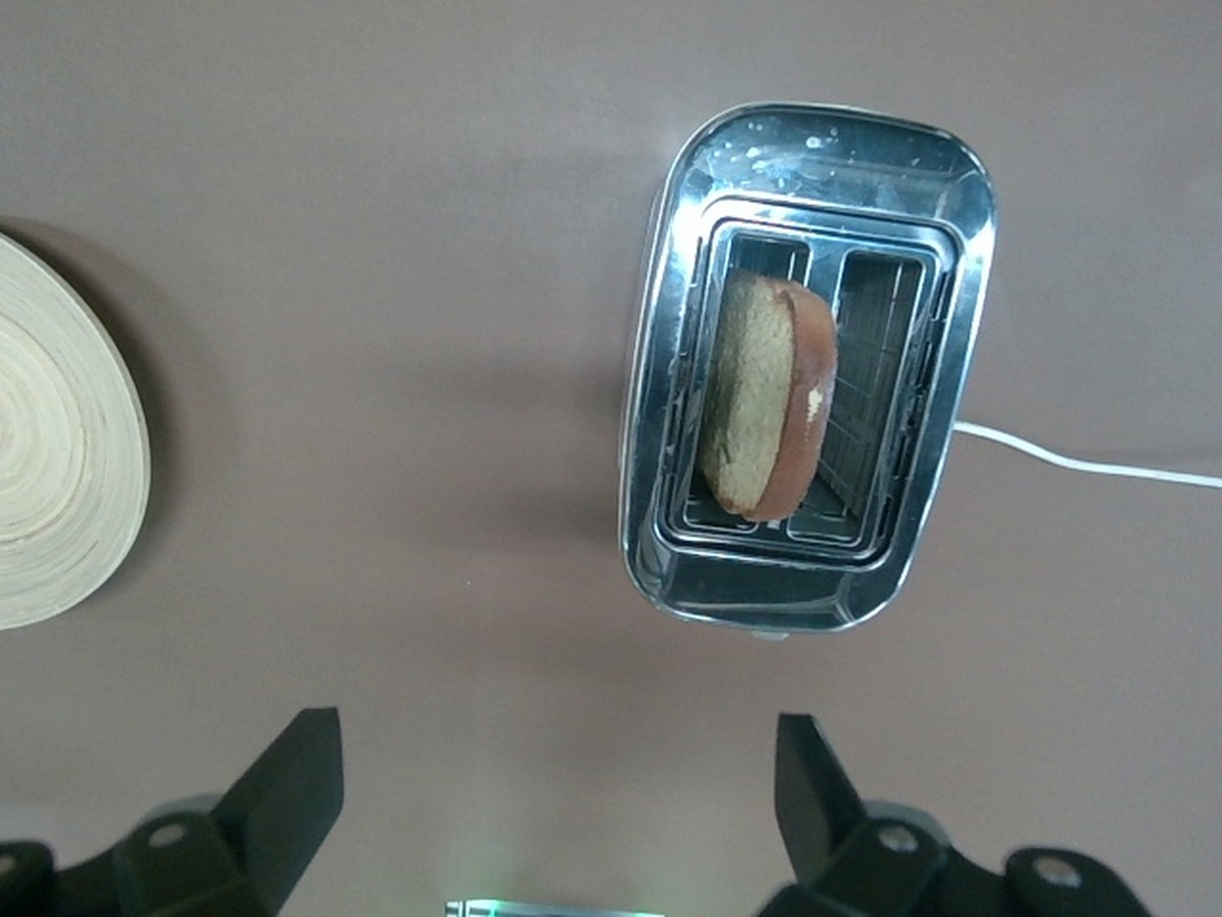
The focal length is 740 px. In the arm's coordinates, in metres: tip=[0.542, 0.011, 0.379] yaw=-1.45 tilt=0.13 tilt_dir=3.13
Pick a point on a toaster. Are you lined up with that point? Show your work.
Toaster: pixel (867, 209)
Spot straight below the gripper: (604, 414)
Offset right in the picture ≈ 0.122 m
Offset up in the picture ≈ 0.125 m
Picture right, in the arm's axes = (cos(yaw), sin(yaw)) = (cos(-1.45), sin(-1.45)) = (0.121, -0.993)
Picture up, in the arm's axes = (-sin(yaw), cos(yaw)) = (0.993, 0.121)
Move = offset right × picture right + offset up × picture up = 0.122 × (0.121, -0.993) + 0.125 × (0.993, 0.121) = (0.139, -0.106) m
Goal = tip + move = (0.542, 0.011) + (0.139, -0.106) = (0.681, -0.095) m
Distance to move = √(0.139² + (-0.106)²) = 0.175 m
Lined up (within 0.02 m)? 0.175 ≥ 0.02, so no
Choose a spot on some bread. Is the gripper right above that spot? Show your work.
Bread: pixel (774, 352)
Spot straight below the gripper: (604, 414)
Offset right in the picture ≈ 0.076 m
Offset up in the picture ≈ 0.065 m
Picture right, in the arm's axes = (cos(yaw), sin(yaw)) = (cos(-1.45), sin(-1.45)) = (0.121, -0.993)
Picture up, in the arm's axes = (-sin(yaw), cos(yaw)) = (0.993, 0.121)
Move = offset right × picture right + offset up × picture up = 0.076 × (0.121, -0.993) + 0.065 × (0.993, 0.121) = (0.074, -0.068) m
Goal = tip + move = (0.542, 0.011) + (0.074, -0.068) = (0.616, -0.057) m
Distance to move = √(0.074² + (-0.068)²) = 0.100 m
Lined up (within 0.02 m)? 0.100 ≥ 0.02, so no
